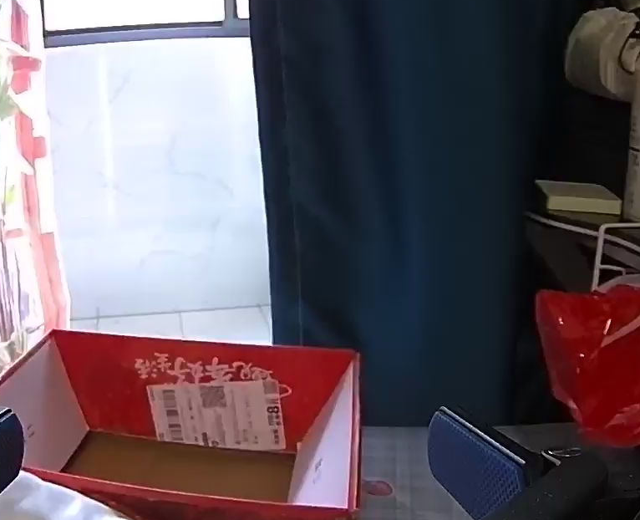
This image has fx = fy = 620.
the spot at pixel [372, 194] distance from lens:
25 in.
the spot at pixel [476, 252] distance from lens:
24 in.
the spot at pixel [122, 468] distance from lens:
22 in.
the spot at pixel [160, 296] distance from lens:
90 in.
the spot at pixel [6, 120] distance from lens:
39 in.
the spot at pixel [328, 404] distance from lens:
22 in.
